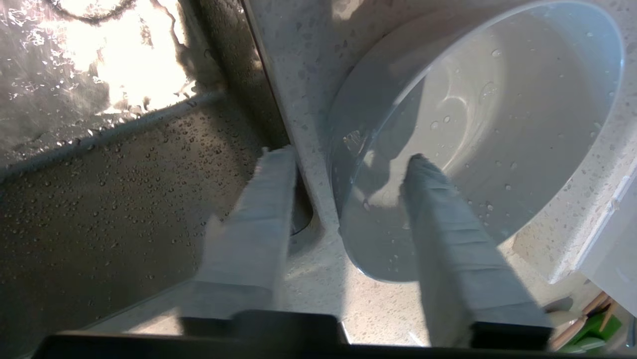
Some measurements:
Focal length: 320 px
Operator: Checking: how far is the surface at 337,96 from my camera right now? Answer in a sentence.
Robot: The depth is 15.0 cm.
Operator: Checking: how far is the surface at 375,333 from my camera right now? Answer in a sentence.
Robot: The depth is 28.9 cm.
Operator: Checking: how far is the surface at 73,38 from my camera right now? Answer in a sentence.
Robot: The depth is 27.1 cm.
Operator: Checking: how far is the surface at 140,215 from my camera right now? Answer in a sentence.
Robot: The depth is 23.5 cm.
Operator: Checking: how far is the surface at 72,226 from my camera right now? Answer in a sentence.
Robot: The depth is 23.9 cm.
